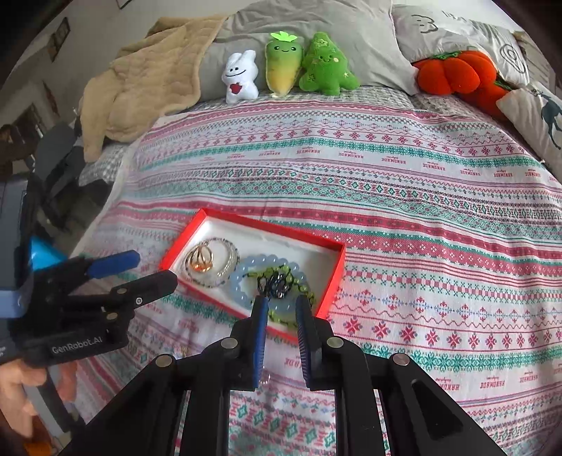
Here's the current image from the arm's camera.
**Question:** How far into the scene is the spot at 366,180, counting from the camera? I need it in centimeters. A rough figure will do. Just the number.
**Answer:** 29

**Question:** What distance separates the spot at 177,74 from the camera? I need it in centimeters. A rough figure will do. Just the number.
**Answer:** 55

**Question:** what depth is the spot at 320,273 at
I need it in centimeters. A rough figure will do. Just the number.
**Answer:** 19

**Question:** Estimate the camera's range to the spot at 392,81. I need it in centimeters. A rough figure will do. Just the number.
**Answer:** 46

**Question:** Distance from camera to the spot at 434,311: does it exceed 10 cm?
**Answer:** Yes.

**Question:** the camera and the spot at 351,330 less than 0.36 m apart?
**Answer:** Yes.

